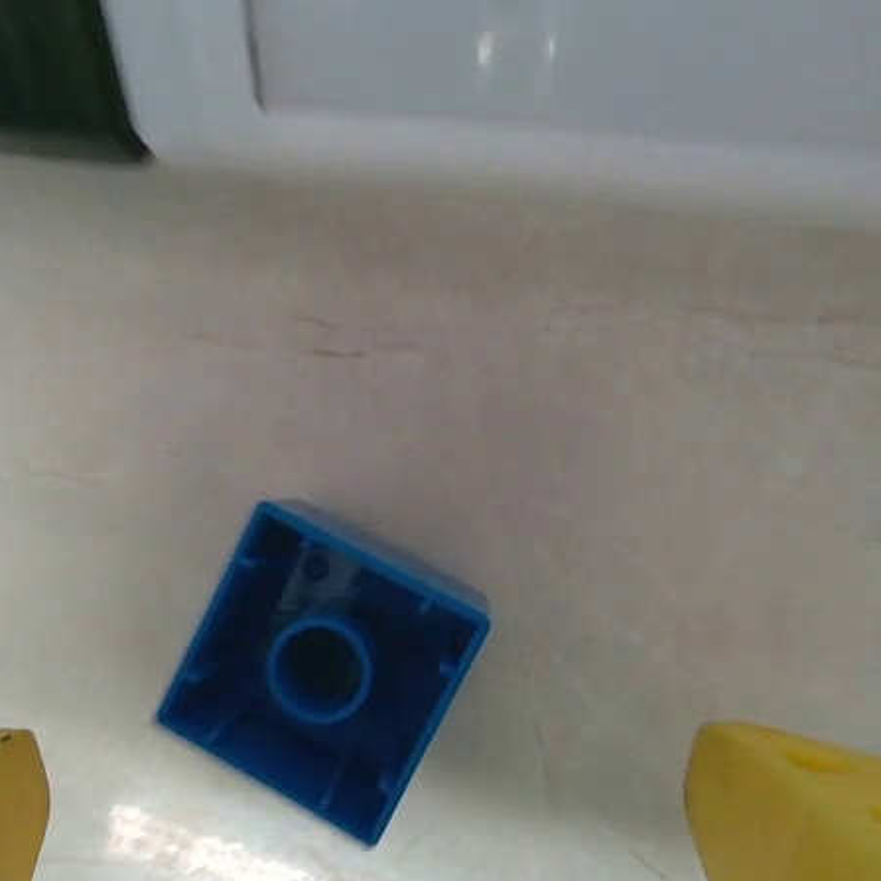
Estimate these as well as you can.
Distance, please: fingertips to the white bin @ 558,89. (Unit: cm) 7.8 cm.
